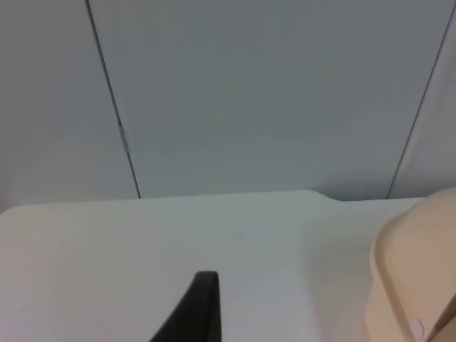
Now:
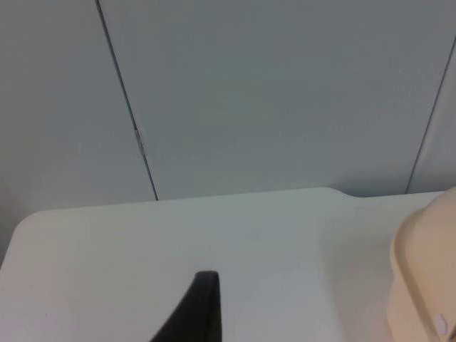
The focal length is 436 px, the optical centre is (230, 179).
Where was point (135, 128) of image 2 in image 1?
[119, 124]
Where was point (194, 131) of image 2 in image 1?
[179, 129]
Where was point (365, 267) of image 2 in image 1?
[345, 270]
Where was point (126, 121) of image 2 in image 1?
[110, 116]
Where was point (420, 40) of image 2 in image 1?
[407, 47]
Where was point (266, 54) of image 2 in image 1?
[255, 55]
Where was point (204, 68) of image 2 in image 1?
[192, 66]
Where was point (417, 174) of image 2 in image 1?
[398, 180]
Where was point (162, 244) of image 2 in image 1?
[142, 241]
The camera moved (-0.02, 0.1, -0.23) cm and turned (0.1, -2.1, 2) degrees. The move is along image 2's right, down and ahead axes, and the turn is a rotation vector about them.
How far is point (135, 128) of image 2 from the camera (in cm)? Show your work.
Match in image 1: (119, 124)
Lens distortion: small
Corrected for the turn = (119, 124) rotated by (-0.1, 2.1, -2) degrees = (134, 129)
Parallax in x = 134 - 135 = -1 px, too small to triangulate
Depth: about 58.3 cm
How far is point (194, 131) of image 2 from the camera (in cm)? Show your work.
Match in image 1: (179, 129)
Lens distortion: small
Corrected for the turn = (179, 129) rotated by (-0.1, 2.1, -2) degrees = (193, 131)
Parallax in x = 193 - 194 = -1 px, too small to triangulate
Depth: about 59.2 cm
